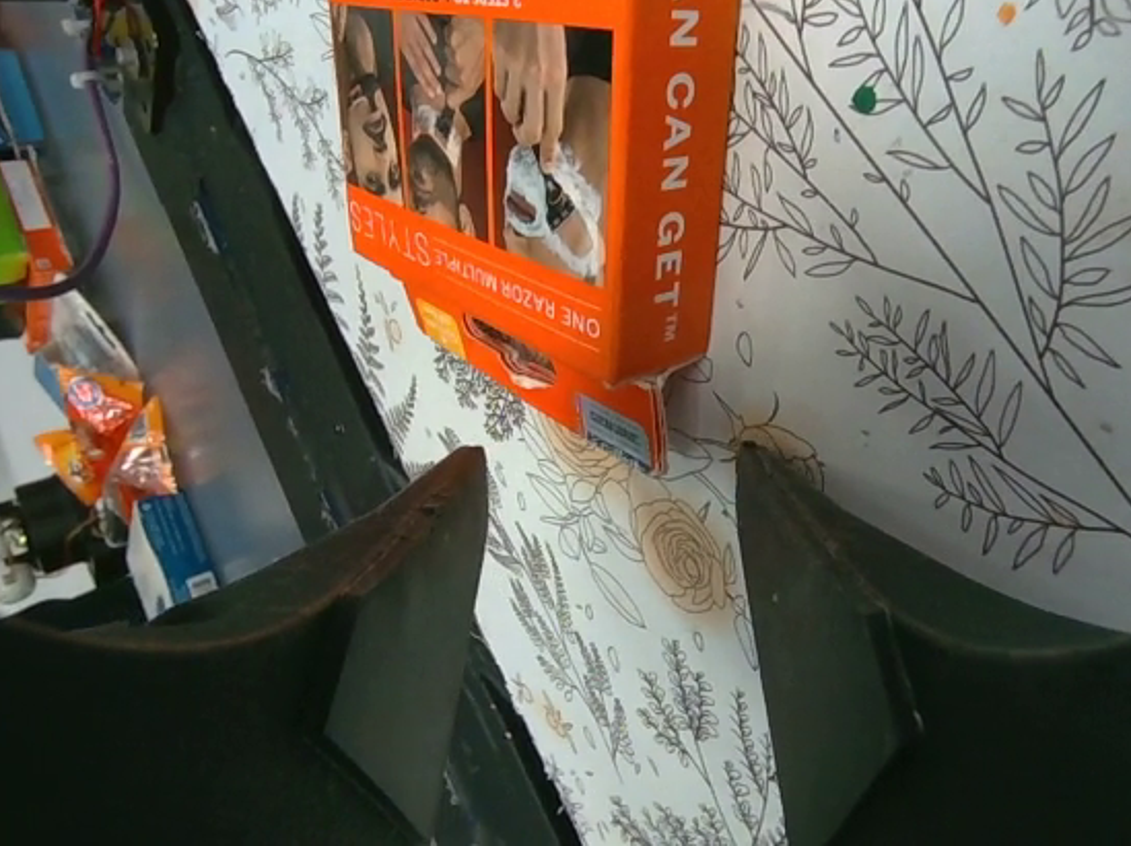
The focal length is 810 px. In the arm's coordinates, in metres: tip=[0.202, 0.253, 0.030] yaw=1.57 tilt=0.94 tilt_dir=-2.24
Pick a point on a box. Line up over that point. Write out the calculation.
Box: at (534, 13)
Spot straight below the gripper: (654, 447)
Gap right in the picture ≈ -0.011 m
Gap up in the picture ≈ 0.077 m
Picture right, in the arm's axes = (cos(yaw), sin(yaw)) = (cos(1.57), sin(1.57)) = (0.001, 1.000)
Picture up, in the arm's axes = (-sin(yaw), cos(yaw)) = (-1.000, 0.001)
Move = gap right * picture right + gap up * picture up = -0.011 * (0.001, 1.000) + 0.077 * (-1.000, 0.001) = (-0.077, -0.011) m
Goal = tip + move = (0.202, 0.253) + (-0.077, -0.011) = (0.125, 0.242) m
Distance to move = sqrt((-0.077)^2 + (-0.011)^2) = 0.078 m
Lined up already (within 0.02 m)? 0.078 >= 0.02, so no
